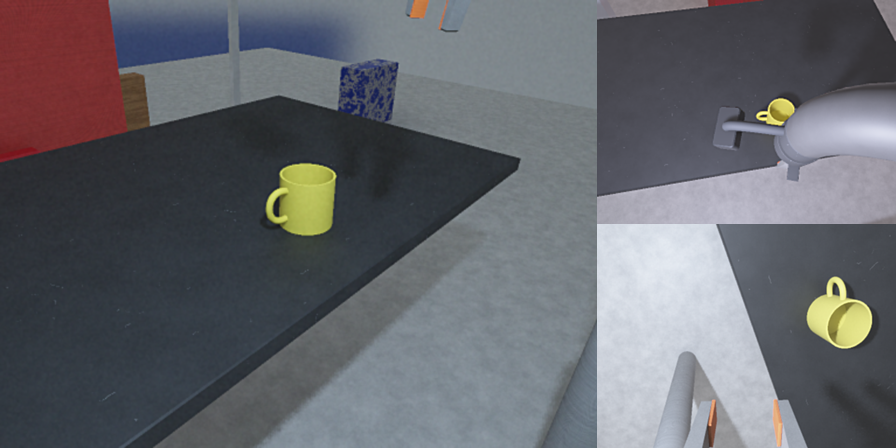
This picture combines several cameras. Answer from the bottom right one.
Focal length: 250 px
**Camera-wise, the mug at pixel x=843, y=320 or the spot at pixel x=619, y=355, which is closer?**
mug at pixel x=843, y=320

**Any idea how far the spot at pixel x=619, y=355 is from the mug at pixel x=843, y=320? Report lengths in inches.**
41.8

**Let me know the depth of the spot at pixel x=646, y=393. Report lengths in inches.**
49.5

